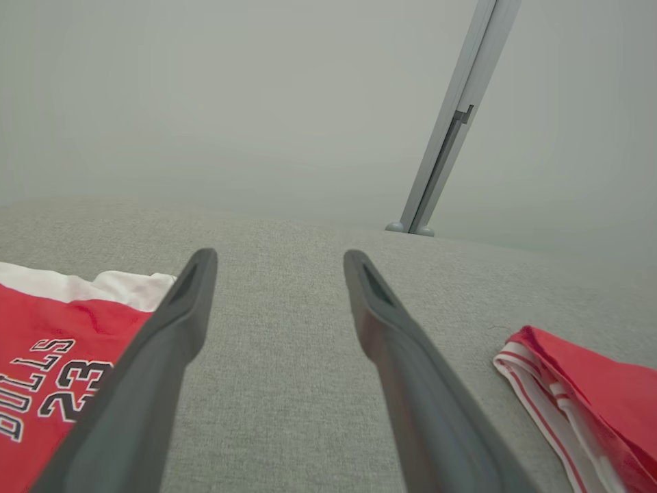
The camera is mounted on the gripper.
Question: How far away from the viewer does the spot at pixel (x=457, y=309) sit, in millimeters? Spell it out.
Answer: Three hundred seventeen millimetres.

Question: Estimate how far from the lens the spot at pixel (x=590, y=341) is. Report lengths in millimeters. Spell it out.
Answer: Three hundred seventeen millimetres.

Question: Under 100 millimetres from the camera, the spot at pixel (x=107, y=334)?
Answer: No.

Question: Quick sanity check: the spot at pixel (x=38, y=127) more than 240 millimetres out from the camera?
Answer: Yes.

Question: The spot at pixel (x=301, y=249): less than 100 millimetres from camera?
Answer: No.

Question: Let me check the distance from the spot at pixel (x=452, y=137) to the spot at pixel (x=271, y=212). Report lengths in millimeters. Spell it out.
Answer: Three hundred ninety-three millimetres.

